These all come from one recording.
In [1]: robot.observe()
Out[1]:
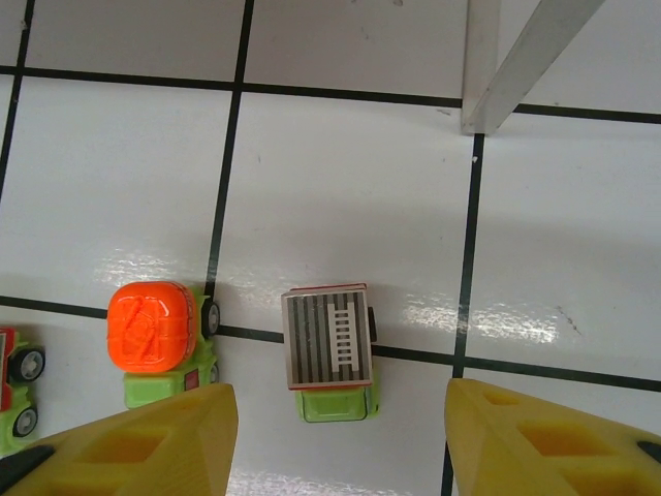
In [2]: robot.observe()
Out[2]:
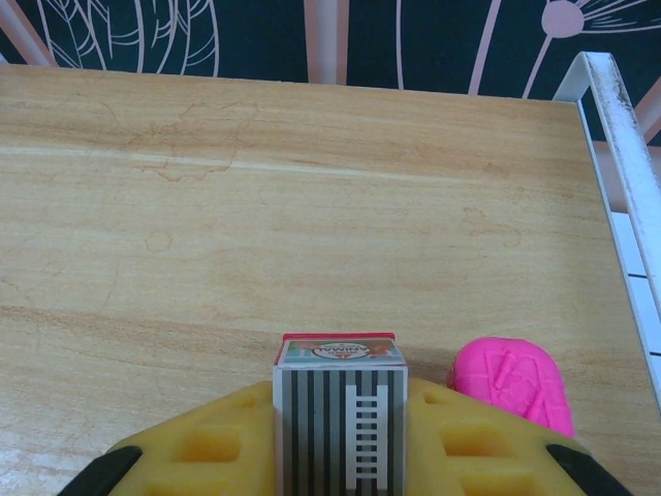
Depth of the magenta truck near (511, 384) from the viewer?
It's about 9.4 cm away.

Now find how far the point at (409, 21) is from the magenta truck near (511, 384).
I'd say 38.3 cm.

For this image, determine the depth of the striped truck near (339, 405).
Somewhere near 7.9 cm.

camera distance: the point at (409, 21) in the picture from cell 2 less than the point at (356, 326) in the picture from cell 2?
No

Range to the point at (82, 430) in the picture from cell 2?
I'd estimate 11.9 cm.

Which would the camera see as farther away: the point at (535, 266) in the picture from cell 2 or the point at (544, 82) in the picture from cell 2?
That would be the point at (544, 82) in the picture from cell 2.

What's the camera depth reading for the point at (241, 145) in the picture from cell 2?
Somewhere near 17.4 cm.

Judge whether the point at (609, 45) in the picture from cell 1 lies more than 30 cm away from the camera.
No

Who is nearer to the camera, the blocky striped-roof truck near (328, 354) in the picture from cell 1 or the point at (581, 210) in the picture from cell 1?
Pretty sure it's the blocky striped-roof truck near (328, 354) in the picture from cell 1.

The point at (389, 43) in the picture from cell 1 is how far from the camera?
About 16.6 cm.

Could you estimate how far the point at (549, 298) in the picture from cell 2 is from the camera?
Looks like 13.9 cm.

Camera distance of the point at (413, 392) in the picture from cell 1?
Its depth is about 15.4 cm.

